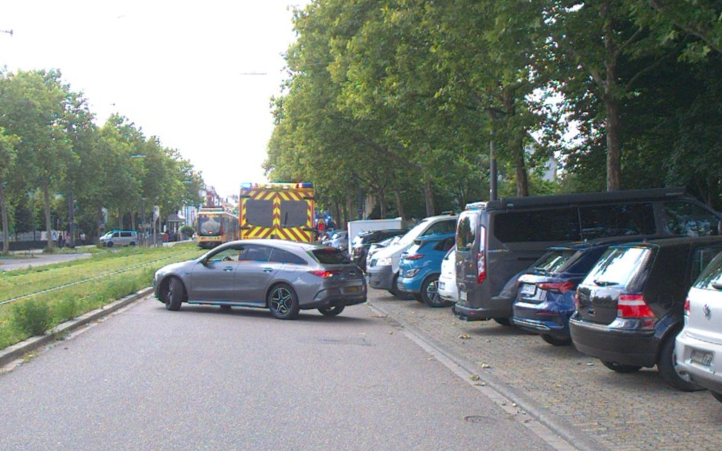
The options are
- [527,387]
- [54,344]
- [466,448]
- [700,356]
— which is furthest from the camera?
[54,344]

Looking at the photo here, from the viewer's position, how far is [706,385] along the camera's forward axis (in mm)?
8679

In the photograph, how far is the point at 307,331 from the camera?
671 inches

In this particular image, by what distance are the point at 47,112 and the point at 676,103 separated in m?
50.8

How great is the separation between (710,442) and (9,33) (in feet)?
56.0

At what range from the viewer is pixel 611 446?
7751 mm

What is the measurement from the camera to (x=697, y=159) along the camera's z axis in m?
27.1

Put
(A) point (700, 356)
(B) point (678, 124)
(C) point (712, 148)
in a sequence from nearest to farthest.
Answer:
(A) point (700, 356) → (C) point (712, 148) → (B) point (678, 124)

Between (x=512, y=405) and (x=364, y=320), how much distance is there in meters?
9.39

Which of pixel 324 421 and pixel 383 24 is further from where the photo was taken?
pixel 383 24

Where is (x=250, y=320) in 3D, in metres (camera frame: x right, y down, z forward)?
(-1.98, 1.63, 18.60)

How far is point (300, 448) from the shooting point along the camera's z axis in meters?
7.53

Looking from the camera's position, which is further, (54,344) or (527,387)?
(54,344)

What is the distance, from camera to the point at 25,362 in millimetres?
12096

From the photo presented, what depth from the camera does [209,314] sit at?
19716 millimetres

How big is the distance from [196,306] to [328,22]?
251 inches

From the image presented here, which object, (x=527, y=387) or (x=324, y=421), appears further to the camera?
(x=527, y=387)

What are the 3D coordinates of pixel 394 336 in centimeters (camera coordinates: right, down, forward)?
(52, 169, 1651)

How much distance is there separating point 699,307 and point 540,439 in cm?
173

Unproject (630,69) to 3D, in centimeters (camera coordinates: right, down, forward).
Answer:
(842, -464, 3280)

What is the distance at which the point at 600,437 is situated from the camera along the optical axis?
8.10 meters

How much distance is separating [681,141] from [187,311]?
14.6 metres

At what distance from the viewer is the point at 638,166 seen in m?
36.1
